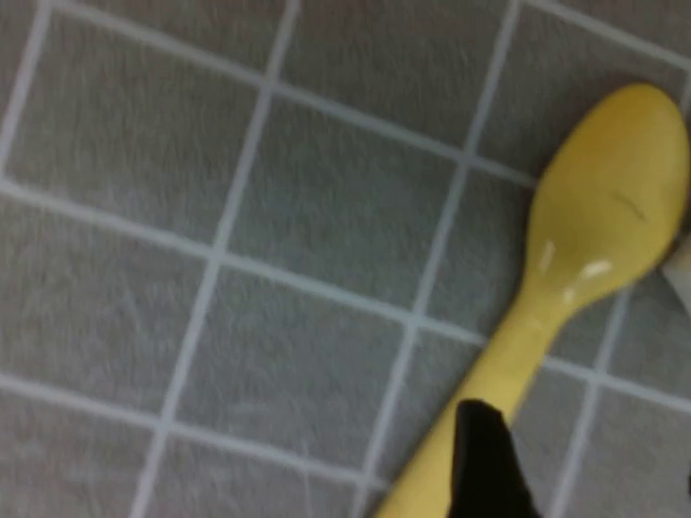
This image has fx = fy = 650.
### How far is the point at (81, 468) from me, looking through this camera (metres)? Tell me briefly.
It's 0.145 metres away.

### How far is the point at (569, 342) from me, looking through this camera (metres)? Tell me briefly.
It's 0.162 metres away.

### How far is the point at (678, 118) from me, looking through this camera (metres)? Tell me briefly.
It's 0.158 metres away.

### How far is the point at (476, 491) from me, looking through this camera (metres)? Tell me briefly.
It's 0.085 metres away.

### How far is the point at (105, 60) from me, looking through this camera (metres)? Tell me briefly.
It's 0.143 metres away.

### How far is the point at (539, 251) from me, looking through this camera (metres)? Tell me briefly.
It's 0.152 metres away.

### I'd like to know the distance between the point at (678, 118) and the point at (233, 425). In metres, please. Tell me briefly.
Roughly 0.127 metres in a straight line.

### Where along the depth axis is the point at (233, 425), counting from the camera (metres)? Tell me briefly.
It's 0.150 metres away.

